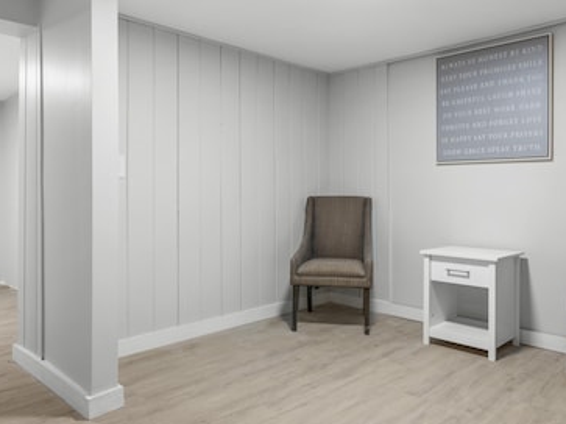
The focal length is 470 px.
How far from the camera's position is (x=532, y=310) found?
10.6 ft

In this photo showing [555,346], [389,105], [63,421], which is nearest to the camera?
[63,421]

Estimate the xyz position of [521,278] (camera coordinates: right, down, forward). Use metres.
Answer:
(1.71, 0.47, 3.28)

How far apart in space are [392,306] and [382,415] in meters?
1.88

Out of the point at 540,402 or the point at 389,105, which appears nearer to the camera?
the point at 540,402

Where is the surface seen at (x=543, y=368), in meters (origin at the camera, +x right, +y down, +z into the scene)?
(1.59, 0.95, 2.80)

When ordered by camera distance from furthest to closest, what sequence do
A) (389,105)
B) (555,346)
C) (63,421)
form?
(389,105), (555,346), (63,421)

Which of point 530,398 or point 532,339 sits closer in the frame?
point 530,398

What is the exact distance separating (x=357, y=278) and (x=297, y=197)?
112cm

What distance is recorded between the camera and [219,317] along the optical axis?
147 inches

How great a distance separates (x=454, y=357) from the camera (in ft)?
9.94

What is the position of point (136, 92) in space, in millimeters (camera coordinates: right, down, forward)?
(-995, -820, 3226)

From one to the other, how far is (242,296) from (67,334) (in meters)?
1.59

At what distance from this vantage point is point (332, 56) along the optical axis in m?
3.97

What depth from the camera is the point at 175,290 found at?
3.47 metres

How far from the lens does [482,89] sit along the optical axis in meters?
3.42

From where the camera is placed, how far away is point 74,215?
2454 mm

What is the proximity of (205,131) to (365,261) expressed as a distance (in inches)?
62.9

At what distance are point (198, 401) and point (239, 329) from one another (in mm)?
1266

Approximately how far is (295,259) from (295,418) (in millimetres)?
1524

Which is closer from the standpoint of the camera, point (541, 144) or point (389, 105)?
point (541, 144)

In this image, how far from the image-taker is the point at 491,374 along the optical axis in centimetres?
274

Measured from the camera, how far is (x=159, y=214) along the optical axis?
3375mm
